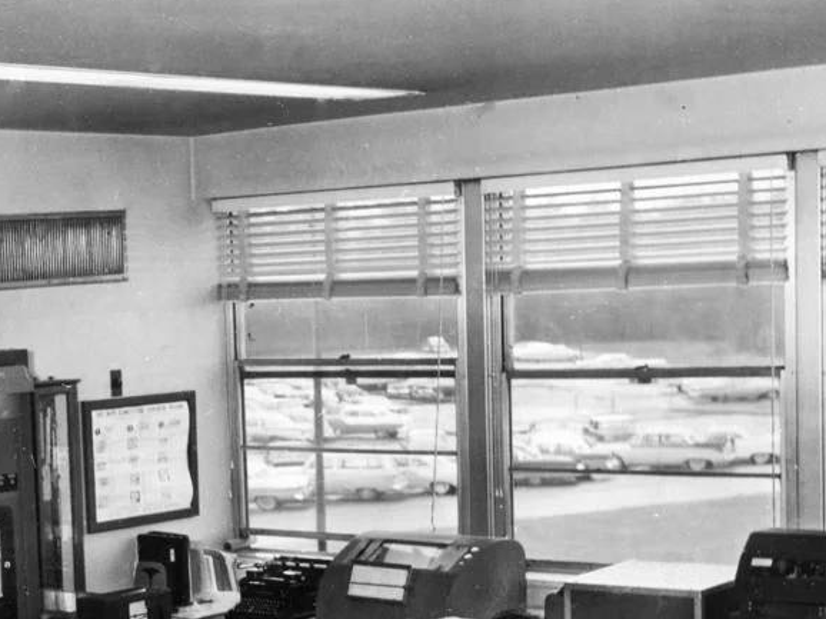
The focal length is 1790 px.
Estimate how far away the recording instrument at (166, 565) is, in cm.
751.6
